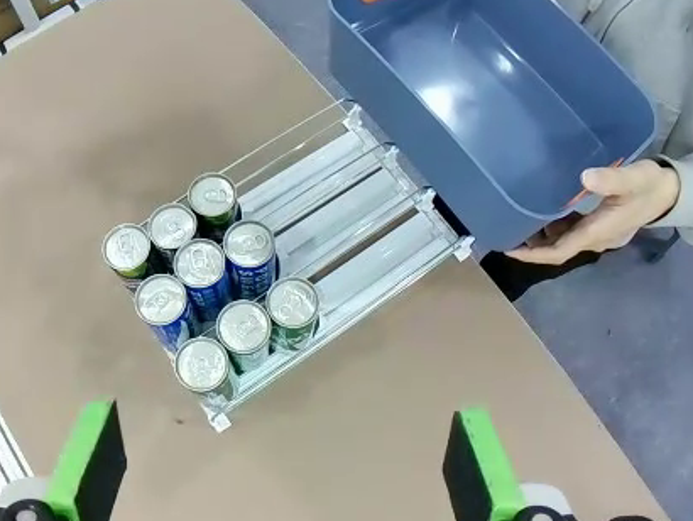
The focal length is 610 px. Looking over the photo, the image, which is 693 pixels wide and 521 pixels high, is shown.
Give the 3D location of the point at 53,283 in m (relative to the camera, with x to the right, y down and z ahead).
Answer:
(-0.365, 0.030, 0.700)

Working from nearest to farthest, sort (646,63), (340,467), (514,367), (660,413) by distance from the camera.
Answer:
(646,63) → (340,467) → (514,367) → (660,413)

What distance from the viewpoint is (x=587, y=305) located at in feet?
5.837

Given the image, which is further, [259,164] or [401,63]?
[259,164]

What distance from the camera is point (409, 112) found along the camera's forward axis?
0.492m

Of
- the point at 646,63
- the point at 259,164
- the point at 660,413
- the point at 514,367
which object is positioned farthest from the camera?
the point at 660,413

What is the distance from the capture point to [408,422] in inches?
27.15

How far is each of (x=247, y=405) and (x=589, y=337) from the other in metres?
1.369

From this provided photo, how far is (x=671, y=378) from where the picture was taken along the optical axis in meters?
1.733

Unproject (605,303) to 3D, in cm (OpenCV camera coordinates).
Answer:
(81.5, 13.5, 179.0)

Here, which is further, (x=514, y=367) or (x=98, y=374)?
(x=514, y=367)

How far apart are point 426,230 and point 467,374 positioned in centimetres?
18.6

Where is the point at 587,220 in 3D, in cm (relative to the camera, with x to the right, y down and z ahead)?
(20.3, -3.2, 48.4)

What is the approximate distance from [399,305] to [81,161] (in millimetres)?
461

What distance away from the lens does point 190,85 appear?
815 millimetres

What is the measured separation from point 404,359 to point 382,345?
3.1 centimetres

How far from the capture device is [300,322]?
57.4 cm

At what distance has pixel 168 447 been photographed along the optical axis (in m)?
0.651

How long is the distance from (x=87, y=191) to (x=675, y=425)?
5.838ft

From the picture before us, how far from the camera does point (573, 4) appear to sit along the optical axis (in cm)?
57.4

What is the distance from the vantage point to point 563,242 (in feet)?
1.608

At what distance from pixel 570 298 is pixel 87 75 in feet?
4.897

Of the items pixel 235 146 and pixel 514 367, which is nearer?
pixel 514 367
